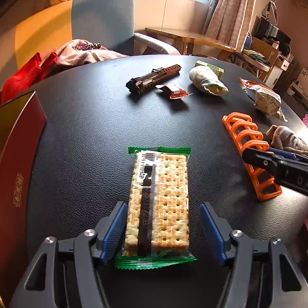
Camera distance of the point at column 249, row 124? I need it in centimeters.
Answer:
17.7 centimeters.
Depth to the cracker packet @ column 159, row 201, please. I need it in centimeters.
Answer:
11.2 centimeters.
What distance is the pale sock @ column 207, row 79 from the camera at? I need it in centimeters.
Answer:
23.1 centimeters.
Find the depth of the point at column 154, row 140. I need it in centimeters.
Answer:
17.5 centimeters.
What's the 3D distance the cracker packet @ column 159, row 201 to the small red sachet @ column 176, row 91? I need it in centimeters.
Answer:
17.7 centimeters.
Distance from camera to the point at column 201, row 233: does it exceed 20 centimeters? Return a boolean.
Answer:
False
